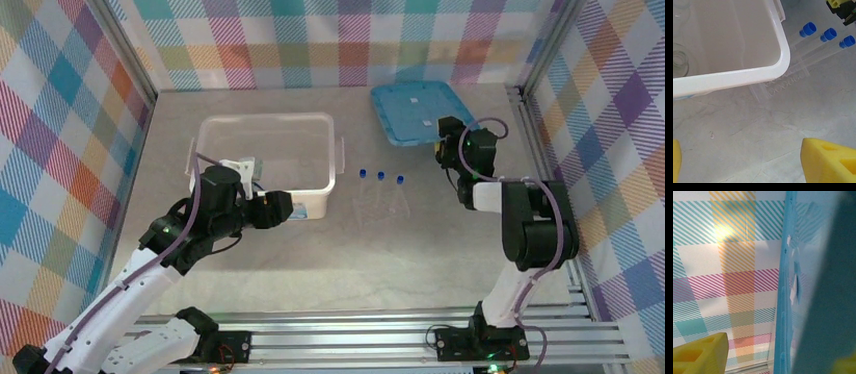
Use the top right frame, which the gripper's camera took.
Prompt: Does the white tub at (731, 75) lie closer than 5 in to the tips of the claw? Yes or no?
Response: Yes

